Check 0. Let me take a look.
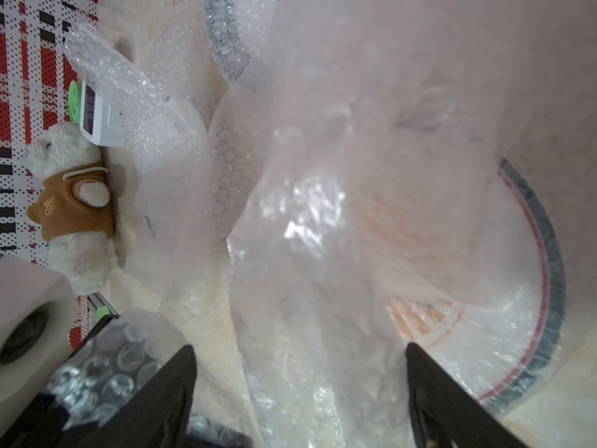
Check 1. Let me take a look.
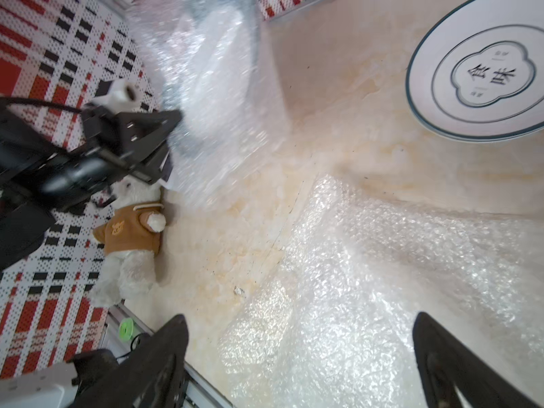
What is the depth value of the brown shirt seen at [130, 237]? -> 581 mm
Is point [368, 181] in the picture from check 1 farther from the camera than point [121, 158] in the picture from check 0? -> No
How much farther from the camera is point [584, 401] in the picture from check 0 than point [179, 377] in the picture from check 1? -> 26 mm
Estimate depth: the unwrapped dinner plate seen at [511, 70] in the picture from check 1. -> 233 mm
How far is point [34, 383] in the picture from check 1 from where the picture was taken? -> 379 mm
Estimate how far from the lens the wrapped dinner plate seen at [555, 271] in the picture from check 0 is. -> 128 mm
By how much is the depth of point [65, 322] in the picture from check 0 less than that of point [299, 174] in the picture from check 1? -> 274 mm
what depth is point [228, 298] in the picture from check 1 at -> 433 mm
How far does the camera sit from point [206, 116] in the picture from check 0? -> 270 mm
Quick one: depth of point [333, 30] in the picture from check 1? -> 422 mm
